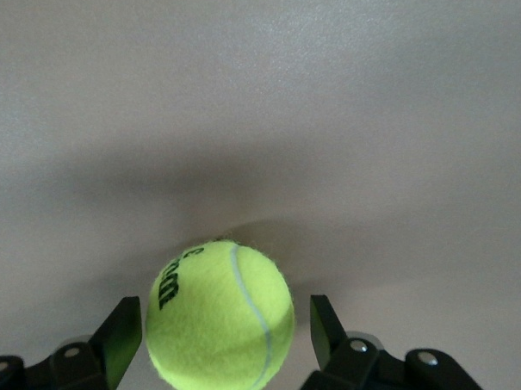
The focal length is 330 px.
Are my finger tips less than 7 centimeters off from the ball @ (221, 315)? Yep
